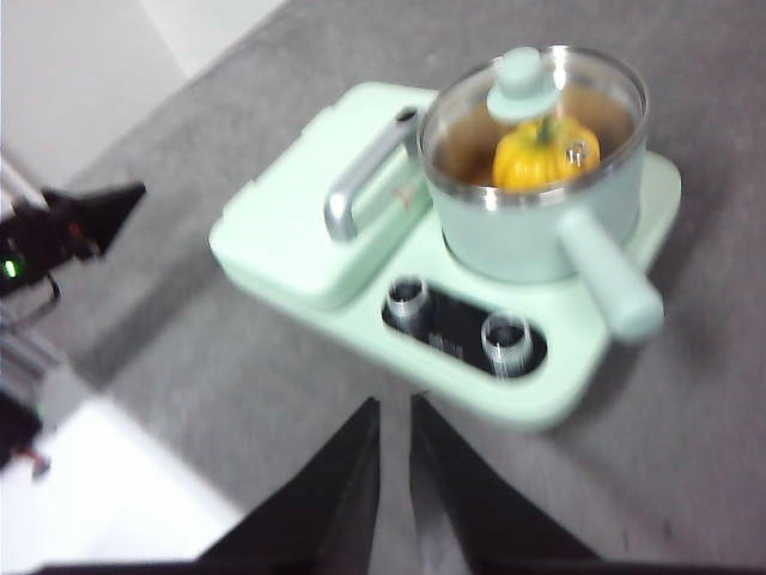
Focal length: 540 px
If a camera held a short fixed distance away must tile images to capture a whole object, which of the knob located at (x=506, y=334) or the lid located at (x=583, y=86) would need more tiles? The lid
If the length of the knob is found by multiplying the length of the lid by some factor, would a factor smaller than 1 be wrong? No
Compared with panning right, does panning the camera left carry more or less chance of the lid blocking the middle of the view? Less
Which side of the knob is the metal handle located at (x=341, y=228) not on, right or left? Right
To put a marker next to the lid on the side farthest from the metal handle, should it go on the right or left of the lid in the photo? Right
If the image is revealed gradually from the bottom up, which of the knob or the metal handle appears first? The knob
